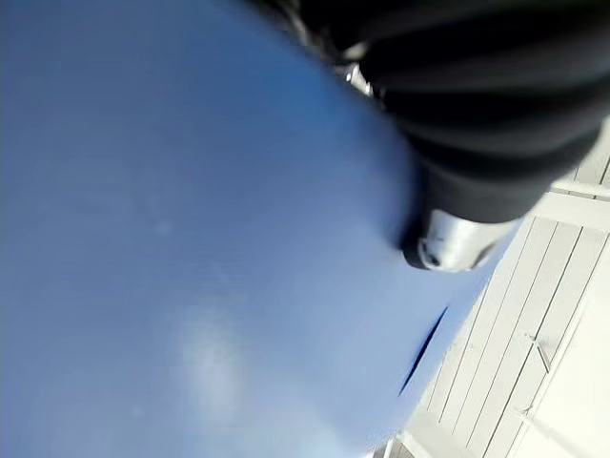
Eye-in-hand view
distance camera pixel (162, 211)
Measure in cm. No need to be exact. Around 5 centimetres.
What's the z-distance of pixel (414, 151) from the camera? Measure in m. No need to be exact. Depth: 0.07 metres.
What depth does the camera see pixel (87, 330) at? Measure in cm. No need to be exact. Around 5 centimetres.
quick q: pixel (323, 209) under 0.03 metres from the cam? Nope
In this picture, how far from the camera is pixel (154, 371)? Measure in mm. I'd estimate 62 millimetres.
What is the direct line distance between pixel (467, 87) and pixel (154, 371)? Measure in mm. roughly 79 millimetres
